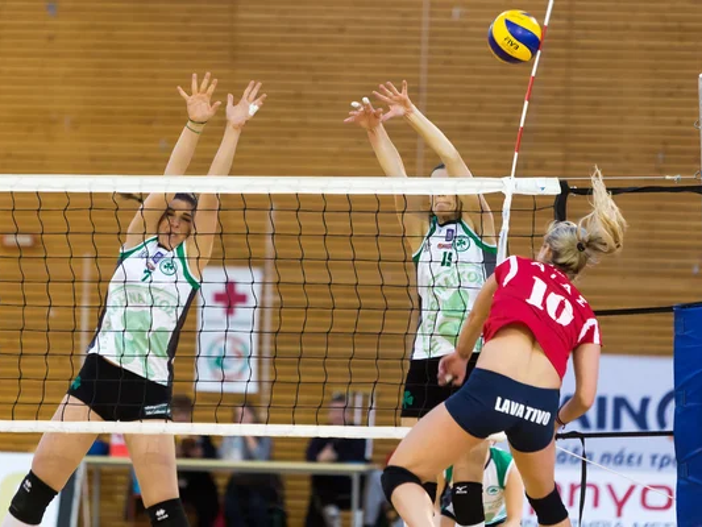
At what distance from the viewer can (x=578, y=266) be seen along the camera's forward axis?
32.6 ft

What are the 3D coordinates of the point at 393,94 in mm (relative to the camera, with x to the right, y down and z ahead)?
(237, -953, 12548)

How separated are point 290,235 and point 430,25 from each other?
2.52 metres

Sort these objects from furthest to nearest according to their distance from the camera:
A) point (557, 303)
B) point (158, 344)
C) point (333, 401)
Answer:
point (333, 401)
point (158, 344)
point (557, 303)

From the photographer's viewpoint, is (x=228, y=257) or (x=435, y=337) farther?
(x=228, y=257)

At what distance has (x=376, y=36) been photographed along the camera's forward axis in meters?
21.5

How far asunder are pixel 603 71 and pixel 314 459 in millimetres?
4975

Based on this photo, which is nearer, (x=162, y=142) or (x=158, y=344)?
(x=158, y=344)

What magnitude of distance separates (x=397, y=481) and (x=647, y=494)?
9.88 metres

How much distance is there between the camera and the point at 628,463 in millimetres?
20014

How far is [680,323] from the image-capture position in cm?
1159

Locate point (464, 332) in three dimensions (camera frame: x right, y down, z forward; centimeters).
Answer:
(52, 32, 1025)

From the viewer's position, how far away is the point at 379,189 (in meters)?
11.6

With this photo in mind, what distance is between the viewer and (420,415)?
1192cm

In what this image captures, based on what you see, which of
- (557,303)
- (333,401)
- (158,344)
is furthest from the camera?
(333,401)

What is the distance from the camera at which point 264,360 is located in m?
21.2

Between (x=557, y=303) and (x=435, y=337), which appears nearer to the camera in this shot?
(x=557, y=303)

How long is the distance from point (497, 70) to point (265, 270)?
9.69 ft

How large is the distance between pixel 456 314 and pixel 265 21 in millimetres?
10186

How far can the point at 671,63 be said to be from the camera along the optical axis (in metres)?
21.4

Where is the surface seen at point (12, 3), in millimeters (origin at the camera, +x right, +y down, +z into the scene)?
(-3325, -2555, 21872)

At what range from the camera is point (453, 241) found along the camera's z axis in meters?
12.2

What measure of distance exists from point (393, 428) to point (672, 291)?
409 inches
